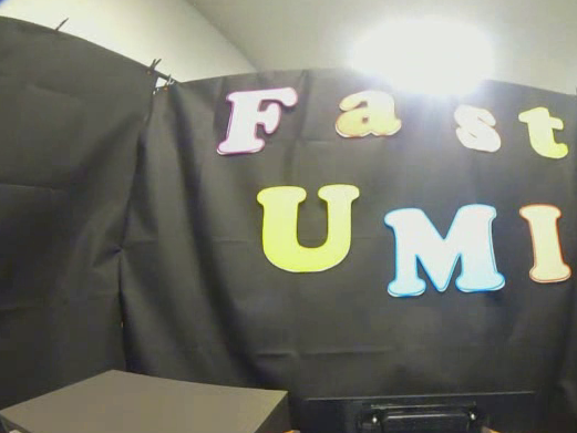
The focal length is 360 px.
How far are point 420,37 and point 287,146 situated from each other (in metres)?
2.231

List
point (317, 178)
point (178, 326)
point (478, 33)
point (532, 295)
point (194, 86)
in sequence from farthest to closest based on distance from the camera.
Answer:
point (478, 33)
point (194, 86)
point (317, 178)
point (178, 326)
point (532, 295)

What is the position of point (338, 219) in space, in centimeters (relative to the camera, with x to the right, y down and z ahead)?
(15.8, 1.2, 115.8)

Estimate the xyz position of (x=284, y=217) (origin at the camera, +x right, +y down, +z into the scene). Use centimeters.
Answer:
(-1.6, 0.3, 119.8)

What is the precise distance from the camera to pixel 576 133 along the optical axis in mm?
1069

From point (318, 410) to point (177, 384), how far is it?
0.824ft

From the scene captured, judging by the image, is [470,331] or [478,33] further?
[478,33]

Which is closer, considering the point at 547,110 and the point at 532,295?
the point at 532,295

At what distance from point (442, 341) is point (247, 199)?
0.824 m

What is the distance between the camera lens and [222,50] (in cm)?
255.8

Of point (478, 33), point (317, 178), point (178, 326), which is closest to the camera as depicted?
point (178, 326)

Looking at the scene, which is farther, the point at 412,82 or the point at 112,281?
the point at 412,82

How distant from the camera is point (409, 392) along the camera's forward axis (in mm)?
897

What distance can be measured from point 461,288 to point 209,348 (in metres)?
0.826

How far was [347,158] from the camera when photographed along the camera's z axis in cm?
123.8

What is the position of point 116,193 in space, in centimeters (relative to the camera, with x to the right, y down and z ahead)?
(-62.7, -12.9, 121.0)

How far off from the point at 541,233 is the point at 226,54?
2.667 m

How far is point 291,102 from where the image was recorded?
4.497ft

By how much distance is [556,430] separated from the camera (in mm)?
757

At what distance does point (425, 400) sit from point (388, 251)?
27.09 inches

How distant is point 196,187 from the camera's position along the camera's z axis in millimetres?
1257

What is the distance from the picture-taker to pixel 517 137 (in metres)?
1.130

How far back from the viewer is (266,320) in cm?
108.5
